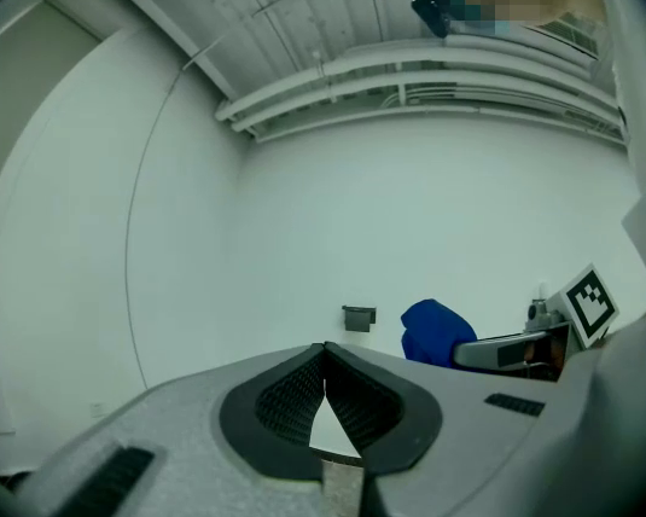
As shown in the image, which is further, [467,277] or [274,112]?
[274,112]

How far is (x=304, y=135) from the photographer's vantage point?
4.625 feet

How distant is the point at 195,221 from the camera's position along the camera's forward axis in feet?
3.723

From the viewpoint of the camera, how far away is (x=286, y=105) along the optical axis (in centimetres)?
113.2

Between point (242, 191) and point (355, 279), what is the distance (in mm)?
1252

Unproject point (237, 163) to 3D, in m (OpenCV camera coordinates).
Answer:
(-0.794, -0.884, 1.479)

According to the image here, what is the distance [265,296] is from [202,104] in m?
1.625

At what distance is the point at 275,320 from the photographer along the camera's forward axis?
3.875ft

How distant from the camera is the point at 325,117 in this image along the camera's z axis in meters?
1.270

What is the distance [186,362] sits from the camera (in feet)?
3.316

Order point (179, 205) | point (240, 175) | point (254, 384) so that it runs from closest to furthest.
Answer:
point (254, 384), point (179, 205), point (240, 175)

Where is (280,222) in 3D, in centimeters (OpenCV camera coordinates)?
(-30.9, -26.2, 129.8)

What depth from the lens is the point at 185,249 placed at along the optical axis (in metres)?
1.068

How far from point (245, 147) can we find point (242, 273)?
1254 mm

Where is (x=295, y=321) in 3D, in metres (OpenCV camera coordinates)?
(-0.177, 0.411, 1.138)

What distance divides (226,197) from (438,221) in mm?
1605

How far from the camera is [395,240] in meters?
1.034

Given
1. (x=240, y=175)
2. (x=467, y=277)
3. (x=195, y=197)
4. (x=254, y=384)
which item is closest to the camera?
(x=254, y=384)

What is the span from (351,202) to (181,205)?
45.68 inches

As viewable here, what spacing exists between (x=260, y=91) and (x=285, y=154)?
54.7 cm

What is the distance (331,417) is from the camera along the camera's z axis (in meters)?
0.940

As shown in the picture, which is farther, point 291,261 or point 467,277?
point 291,261
